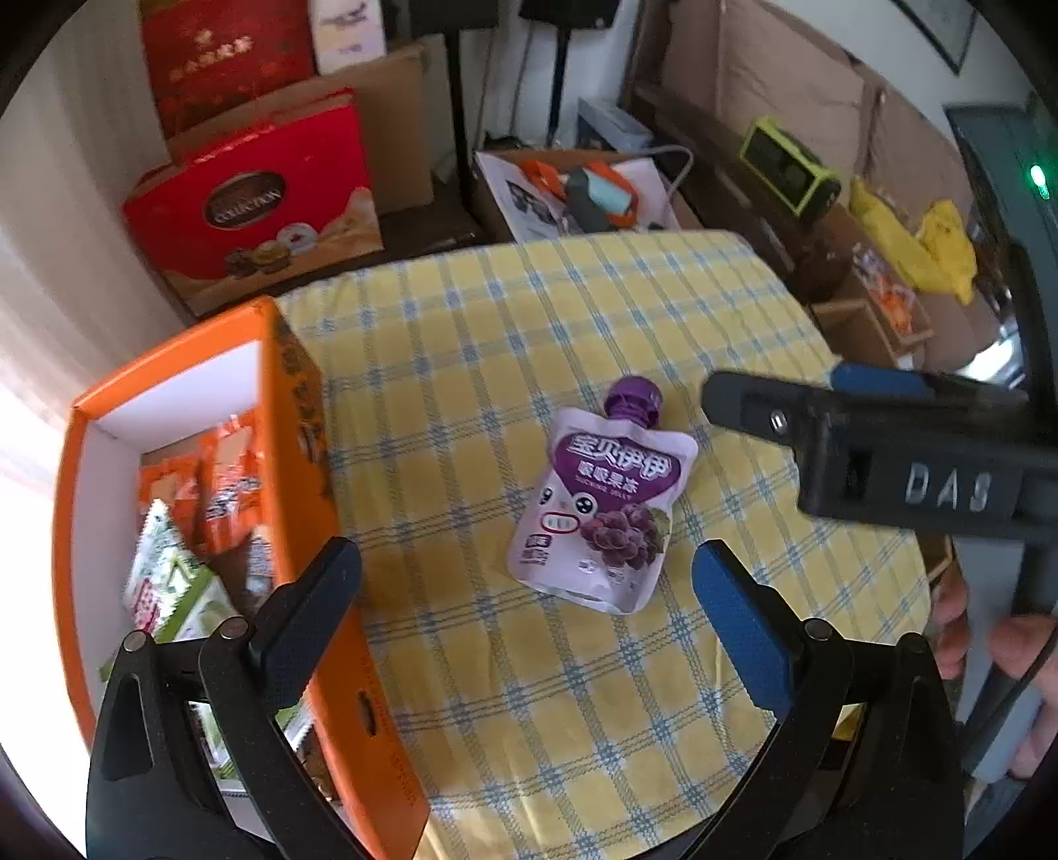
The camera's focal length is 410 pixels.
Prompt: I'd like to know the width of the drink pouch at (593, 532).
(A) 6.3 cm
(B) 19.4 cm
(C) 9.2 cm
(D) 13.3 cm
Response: (A)

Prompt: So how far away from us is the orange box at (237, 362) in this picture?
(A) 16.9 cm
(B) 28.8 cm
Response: (A)

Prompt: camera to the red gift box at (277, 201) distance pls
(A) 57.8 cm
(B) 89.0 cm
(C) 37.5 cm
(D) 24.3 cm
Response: (C)

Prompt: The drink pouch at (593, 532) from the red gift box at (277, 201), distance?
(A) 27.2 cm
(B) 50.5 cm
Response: (B)

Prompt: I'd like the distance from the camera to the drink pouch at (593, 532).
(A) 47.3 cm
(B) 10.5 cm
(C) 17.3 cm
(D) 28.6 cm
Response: (C)

